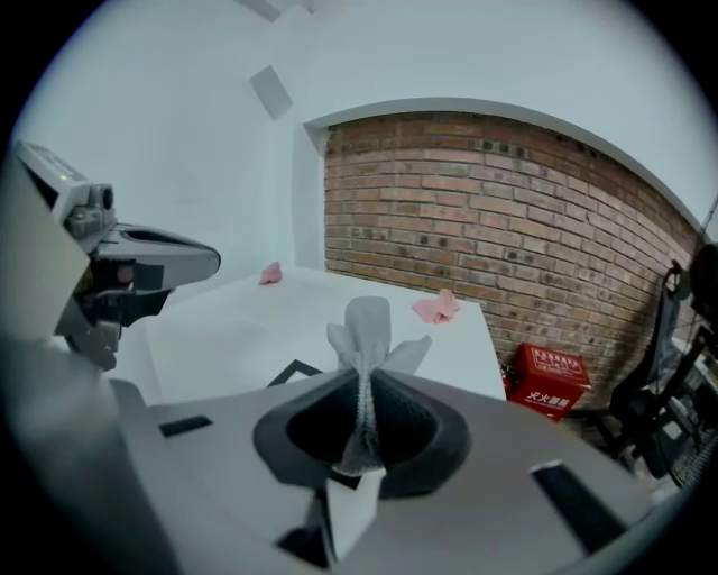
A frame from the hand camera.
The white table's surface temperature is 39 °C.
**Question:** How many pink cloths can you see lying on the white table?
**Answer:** There are two pink cloths on the table.

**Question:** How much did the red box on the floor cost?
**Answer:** Can't tell from the photo

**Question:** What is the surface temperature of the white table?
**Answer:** 39 °C

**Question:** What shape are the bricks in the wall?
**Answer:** Rectangular

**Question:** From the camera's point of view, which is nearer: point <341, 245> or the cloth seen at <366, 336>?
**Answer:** The cloth seen at <366, 336> is closer to the camera.

